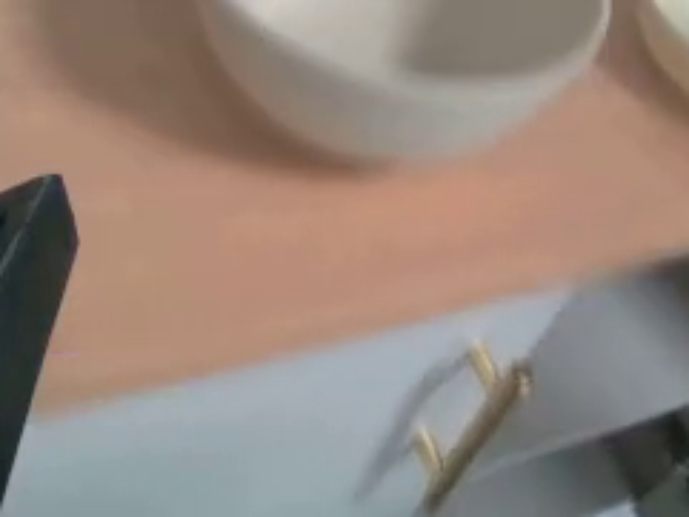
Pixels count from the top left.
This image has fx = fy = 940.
- Camera-to-spot at (x=184, y=112) range (inches)?
- 11.3 inches.
- checking depth order, the spot at (x=370, y=12) or the spot at (x=421, y=138) nearer the camera?
- The spot at (x=421, y=138).
- does the spot at (x=92, y=58) sit closer to the lens than the spot at (x=676, y=438) does
Answer yes or no.
- Yes.
- Tell me how far it is between the spot at (x=444, y=135) and the spot at (x=92, y=58). Use inches.
- 4.5 inches.
- Q: distance between the spot at (x=355, y=238) and the spot at (x=184, y=112) (inches)?
- 2.6 inches.
- is the camera less than 7 inches away from the spot at (x=355, y=238)
Answer yes or no.
- No.
- What distance is the spot at (x=444, y=135) from the camera at (inches)?
- 10.5 inches.
